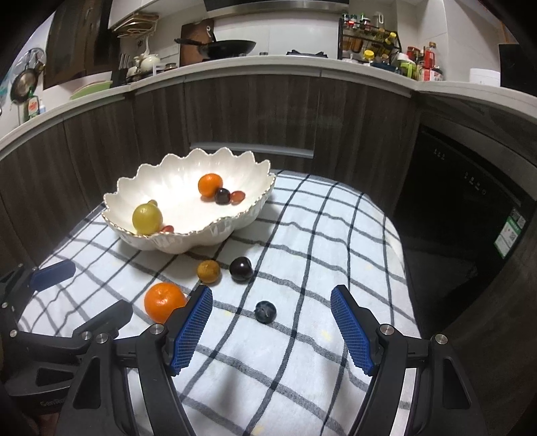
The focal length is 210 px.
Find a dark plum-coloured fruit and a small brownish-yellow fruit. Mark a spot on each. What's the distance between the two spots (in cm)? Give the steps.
Dark plum-coloured fruit: at (265, 311), depth ≈ 18.7 cm
Small brownish-yellow fruit: at (207, 271), depth ≈ 21.6 cm
Difference across the image ≈ 7.1 cm
Depth difference = 21.6 − 18.7 = 2.9 cm
Straight-line distance = √(difference across the image² + depth difference²) = √(7.1² + 2.9²) = 7.7 cm
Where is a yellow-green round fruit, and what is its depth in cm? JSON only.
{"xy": [146, 215], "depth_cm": 25.2}
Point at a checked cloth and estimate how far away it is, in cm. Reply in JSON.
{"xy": [288, 376], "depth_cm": 14.5}
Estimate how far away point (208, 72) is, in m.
0.645
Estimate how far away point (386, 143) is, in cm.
67.1
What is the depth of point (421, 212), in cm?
55.8
